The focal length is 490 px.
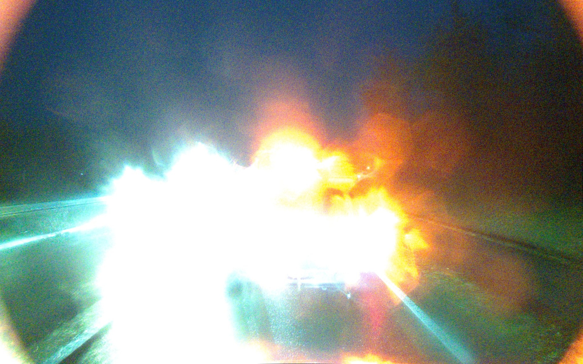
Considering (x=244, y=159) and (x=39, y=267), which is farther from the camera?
(x=39, y=267)

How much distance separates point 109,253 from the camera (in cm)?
959

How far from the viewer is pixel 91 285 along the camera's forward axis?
7027 mm

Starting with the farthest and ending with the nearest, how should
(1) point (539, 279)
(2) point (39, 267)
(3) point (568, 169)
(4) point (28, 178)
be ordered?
(4) point (28, 178) → (3) point (568, 169) → (2) point (39, 267) → (1) point (539, 279)

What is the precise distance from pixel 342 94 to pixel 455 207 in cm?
1736

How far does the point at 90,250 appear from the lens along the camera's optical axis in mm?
9873

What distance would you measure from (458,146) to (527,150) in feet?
23.4

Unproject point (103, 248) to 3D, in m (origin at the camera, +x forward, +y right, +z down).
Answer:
(10.16, -3.99, 1.38)

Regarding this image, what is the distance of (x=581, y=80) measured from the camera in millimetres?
14531

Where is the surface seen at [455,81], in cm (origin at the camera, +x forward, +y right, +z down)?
(2431, 792, -460)

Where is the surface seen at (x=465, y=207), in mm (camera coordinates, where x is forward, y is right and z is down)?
(20247, 6982, 1120)

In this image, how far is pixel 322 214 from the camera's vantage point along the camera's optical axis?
5.27m

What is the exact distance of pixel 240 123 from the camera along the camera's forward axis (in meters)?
5.21

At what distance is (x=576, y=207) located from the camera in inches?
528

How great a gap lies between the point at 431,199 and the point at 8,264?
21.3 meters

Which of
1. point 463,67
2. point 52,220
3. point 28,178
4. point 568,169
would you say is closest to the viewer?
point 52,220

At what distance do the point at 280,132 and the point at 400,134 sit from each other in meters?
33.8

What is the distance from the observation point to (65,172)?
37.5 metres

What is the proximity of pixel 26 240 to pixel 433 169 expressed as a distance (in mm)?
21834

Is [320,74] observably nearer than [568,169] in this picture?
Yes

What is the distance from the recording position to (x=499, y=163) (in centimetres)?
1965

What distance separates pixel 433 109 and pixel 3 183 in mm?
25880
